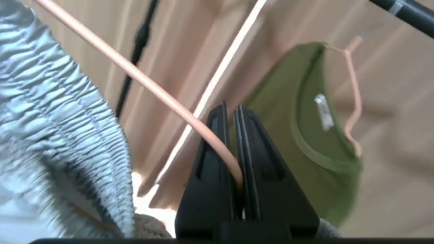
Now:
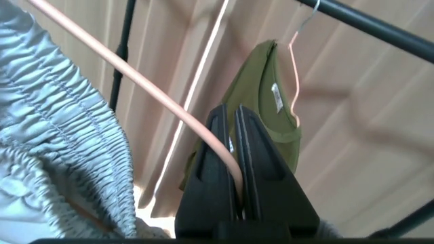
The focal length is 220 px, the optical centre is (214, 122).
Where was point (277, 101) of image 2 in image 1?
[324, 116]
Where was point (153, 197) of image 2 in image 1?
[154, 187]
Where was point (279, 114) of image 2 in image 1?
[327, 133]
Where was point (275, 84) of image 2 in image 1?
[322, 95]
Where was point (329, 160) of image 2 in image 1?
hidden
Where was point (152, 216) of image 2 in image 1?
[150, 206]
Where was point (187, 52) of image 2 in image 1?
[213, 43]
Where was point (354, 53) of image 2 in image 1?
[409, 69]
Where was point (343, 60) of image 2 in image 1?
[393, 75]
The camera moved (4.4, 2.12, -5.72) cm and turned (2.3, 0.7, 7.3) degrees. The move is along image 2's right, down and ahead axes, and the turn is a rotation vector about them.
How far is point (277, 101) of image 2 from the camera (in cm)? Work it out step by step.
Same point in image 1: (324, 116)
Lens distortion: small
Corrected for the turn = (324, 116) rotated by (-2.3, -0.7, -7.3) degrees = (319, 111)
Shift in x = 319 - 277 = 42 px
Pixels from centre = 319 - 214 = 105 px
Depth = (focal length · move right - pixels from centre · move ahead) / shift = (220 · 4.4 - 105 · (-5.72)) / 42 = (968 - (-600.6)) / 42 = 1568.6 / 42 = 37.3 cm
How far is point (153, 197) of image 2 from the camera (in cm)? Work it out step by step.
Same point in image 1: (154, 187)
Lens distortion: small
Corrected for the turn = (154, 187) rotated by (-2.3, -0.7, -7.3) degrees = (160, 204)
Shift in x = 160 - 153 = 7 px, too small to triangulate
Depth by eye ≈ 110.0 cm
